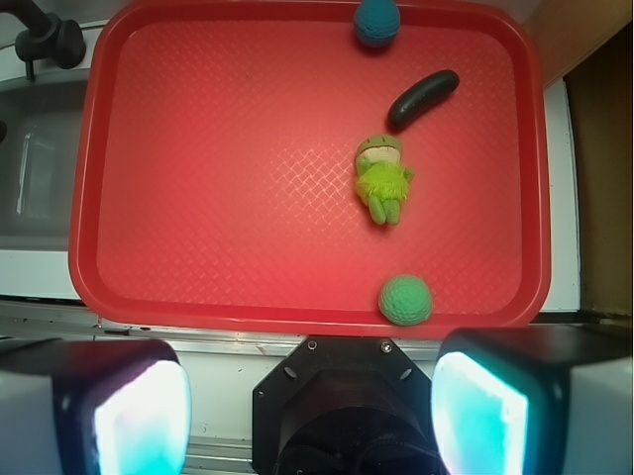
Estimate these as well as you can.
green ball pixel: (404, 298)
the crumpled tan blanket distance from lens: not in this picture
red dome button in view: no
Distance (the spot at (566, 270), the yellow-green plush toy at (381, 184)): 8 inches
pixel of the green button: green button not visible
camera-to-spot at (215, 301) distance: 11 inches
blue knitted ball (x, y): (377, 21)
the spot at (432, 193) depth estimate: 11 inches
